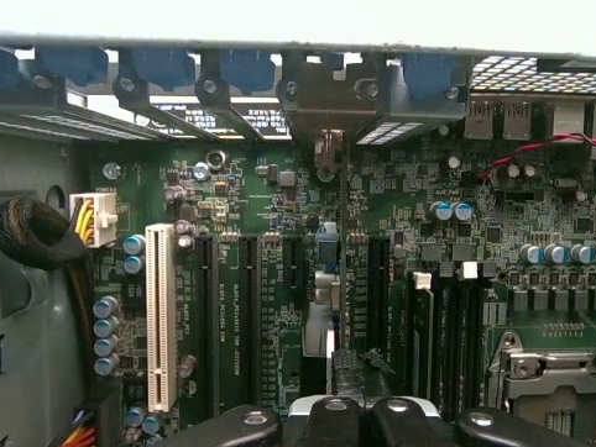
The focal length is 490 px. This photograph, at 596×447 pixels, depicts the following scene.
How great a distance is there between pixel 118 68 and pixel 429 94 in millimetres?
77

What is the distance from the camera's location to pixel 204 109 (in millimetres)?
130

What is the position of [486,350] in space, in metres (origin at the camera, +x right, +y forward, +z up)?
(0.094, 0.237, -0.063)

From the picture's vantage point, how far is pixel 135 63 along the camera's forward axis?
11.0 cm

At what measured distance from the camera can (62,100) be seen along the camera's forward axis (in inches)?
4.93

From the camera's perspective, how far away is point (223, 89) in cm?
12.3

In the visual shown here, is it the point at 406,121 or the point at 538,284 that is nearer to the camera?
the point at 406,121

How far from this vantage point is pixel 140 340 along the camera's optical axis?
0.240 meters

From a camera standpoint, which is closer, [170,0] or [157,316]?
[170,0]

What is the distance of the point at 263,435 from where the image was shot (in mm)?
94

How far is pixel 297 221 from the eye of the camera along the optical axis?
235mm

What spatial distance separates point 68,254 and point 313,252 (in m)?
0.105

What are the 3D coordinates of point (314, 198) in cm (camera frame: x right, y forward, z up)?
(0.8, 23.4, 1.2)

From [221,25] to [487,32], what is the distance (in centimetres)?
4.5

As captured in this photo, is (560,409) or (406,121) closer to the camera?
(406,121)

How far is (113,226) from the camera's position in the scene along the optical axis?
232 mm

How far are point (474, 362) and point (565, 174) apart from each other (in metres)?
0.103

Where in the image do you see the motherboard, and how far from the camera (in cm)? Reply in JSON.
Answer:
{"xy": [534, 210], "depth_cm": 23.1}
